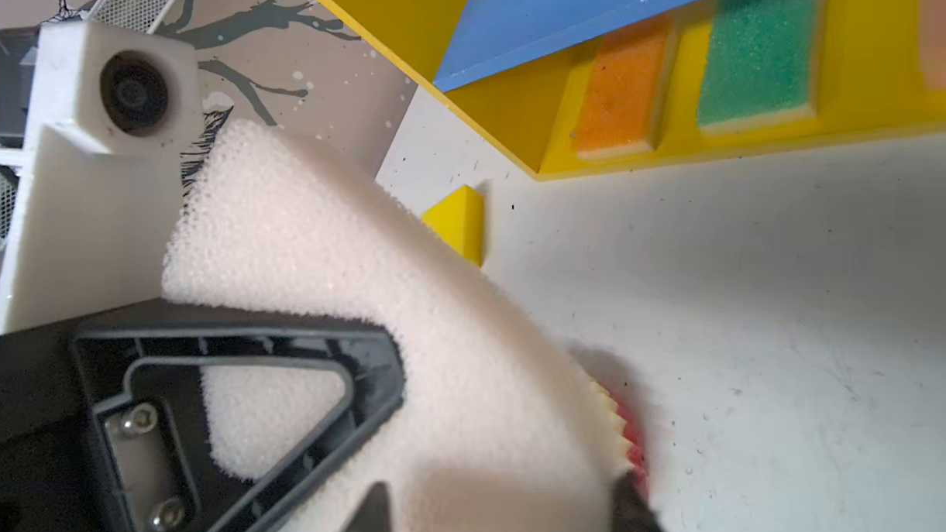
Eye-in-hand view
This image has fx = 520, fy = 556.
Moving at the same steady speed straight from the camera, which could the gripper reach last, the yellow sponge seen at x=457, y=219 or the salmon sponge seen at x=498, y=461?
The yellow sponge
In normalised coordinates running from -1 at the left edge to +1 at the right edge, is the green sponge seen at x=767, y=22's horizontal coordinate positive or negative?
Positive
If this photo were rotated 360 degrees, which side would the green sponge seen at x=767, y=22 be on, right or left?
Right
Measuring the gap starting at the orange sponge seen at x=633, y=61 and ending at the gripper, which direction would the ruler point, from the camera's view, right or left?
Left
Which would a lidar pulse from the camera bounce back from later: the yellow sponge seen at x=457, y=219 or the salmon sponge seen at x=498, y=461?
The yellow sponge
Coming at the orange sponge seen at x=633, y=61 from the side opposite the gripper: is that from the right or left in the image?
Right
